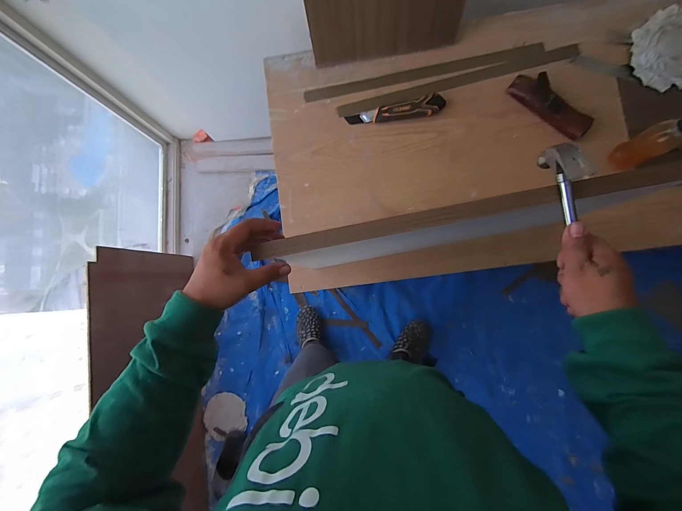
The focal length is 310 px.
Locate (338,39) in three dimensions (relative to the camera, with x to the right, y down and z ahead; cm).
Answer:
(-0.5, -50.1, 72.0)

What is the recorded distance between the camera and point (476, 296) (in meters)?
1.276

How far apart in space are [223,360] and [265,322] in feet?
0.843

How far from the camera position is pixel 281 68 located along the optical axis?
2.561 feet

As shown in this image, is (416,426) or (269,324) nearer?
(416,426)

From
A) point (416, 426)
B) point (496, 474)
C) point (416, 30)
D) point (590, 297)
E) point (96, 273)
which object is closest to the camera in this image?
point (496, 474)

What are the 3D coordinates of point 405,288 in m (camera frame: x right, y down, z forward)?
(0.278, 0.140, 1.334)

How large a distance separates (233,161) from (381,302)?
3.009 ft

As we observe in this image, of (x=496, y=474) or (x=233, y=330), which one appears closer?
(x=496, y=474)

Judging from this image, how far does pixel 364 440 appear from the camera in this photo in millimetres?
243

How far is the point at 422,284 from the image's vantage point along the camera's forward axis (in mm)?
1338

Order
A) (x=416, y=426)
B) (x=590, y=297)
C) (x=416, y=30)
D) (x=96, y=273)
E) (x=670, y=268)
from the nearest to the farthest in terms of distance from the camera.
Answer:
(x=416, y=426), (x=590, y=297), (x=416, y=30), (x=96, y=273), (x=670, y=268)

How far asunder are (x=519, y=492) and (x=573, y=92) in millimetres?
828

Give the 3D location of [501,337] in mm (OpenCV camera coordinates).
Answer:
(644, 328, 1242)

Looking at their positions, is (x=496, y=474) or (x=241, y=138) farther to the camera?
(x=241, y=138)

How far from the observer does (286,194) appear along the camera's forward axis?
748mm

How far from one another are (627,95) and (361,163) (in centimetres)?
63.7

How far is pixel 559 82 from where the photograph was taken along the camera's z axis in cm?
70.9

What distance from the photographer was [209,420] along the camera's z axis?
131.6cm

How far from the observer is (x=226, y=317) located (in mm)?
1376

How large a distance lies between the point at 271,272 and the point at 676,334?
1.582 meters

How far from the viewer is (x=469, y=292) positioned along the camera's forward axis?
128.7 cm

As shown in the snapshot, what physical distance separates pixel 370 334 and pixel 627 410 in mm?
1041
